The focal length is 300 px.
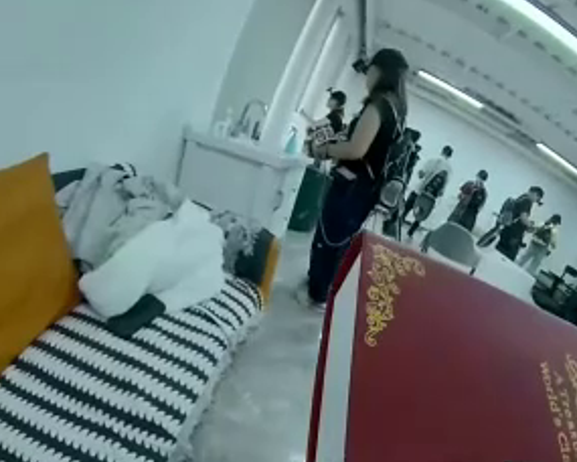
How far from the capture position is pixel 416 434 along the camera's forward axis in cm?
7.3

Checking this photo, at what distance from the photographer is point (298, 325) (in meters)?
1.68

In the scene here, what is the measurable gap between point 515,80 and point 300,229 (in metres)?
3.73

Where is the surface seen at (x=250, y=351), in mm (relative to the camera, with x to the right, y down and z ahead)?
(-196, 528, 1374)

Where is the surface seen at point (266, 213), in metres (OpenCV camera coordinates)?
(-0.123, -0.096, 1.834)

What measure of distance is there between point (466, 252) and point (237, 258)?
173.0 centimetres

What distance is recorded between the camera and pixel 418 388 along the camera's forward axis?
0.272ft

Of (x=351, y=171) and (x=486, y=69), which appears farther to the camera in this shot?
(x=486, y=69)

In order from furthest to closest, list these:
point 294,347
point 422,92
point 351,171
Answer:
1. point 422,92
2. point 351,171
3. point 294,347

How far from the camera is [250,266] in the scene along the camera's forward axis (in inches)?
47.83

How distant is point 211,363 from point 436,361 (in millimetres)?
797

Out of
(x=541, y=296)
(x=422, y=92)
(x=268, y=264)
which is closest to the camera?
(x=268, y=264)

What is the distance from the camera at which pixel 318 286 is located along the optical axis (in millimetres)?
1963

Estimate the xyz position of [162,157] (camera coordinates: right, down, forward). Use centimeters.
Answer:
(-59.3, -35.4, 156.2)

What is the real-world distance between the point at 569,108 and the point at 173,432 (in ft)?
17.45

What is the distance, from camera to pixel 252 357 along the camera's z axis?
1338 millimetres

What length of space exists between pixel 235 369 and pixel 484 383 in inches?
51.41

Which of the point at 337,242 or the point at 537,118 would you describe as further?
the point at 537,118

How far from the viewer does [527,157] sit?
173.50 inches

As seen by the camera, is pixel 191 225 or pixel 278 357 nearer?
pixel 191 225

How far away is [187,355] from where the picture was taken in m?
0.77

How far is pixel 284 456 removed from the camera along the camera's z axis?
870 millimetres

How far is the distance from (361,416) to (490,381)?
0.05 meters
